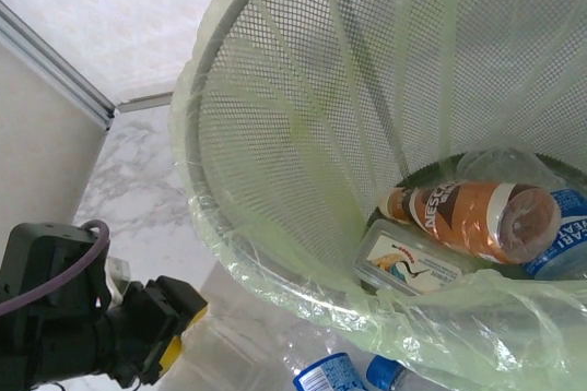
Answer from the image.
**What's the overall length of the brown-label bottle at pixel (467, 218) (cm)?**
14.8

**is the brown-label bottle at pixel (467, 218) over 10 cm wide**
no

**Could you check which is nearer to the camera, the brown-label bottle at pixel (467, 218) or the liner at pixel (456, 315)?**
liner

